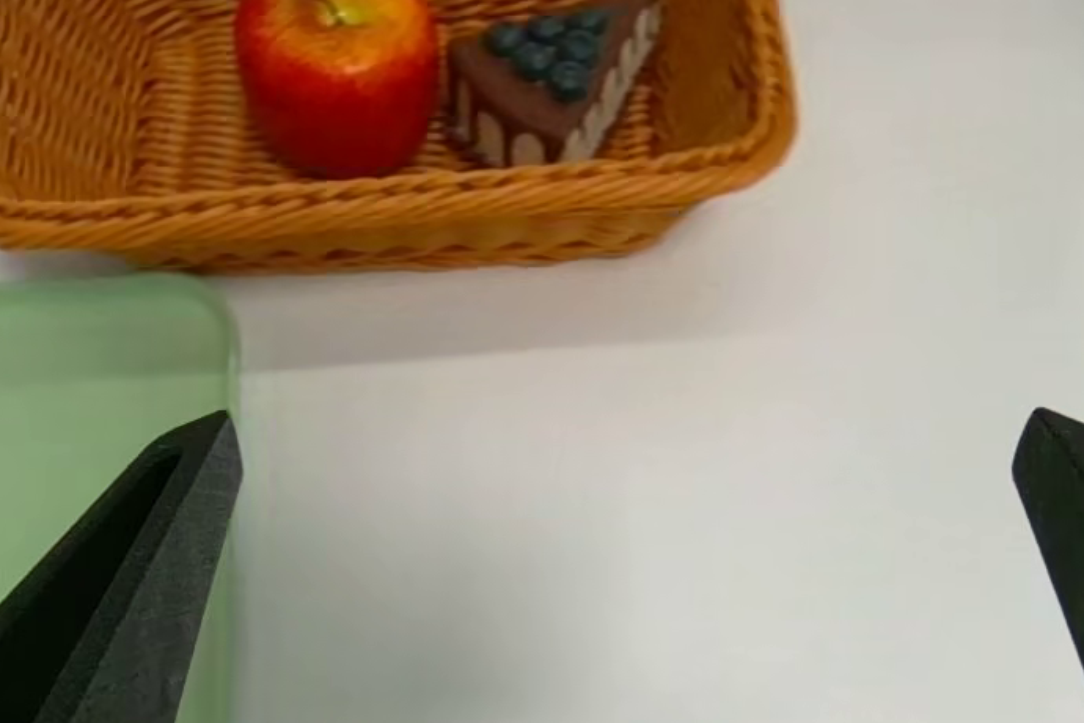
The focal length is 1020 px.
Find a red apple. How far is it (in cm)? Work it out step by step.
Location: (335, 27)
Edges: (238, 62), (437, 62)
Span in pixels = 437 - 238 = 199 px
Actual span: about 7.3 cm
Distance = focal length * actual span / span in pixels = 1020 * 7.3 / 199 = 37.4 cm
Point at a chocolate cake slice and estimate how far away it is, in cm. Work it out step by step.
Location: (545, 69)
Edges: (448, 112), (641, 66)
Span in pixels = sqrt((641 - 448)^2 + (112 - 66)^2) = 198 px
Actual span: about 7.9 cm
Distance = focal length * actual span / span in pixels = 1020 * 7.9 / 198 = 40.7 cm
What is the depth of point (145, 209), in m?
0.33
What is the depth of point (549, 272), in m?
0.42
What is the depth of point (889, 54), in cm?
46.4
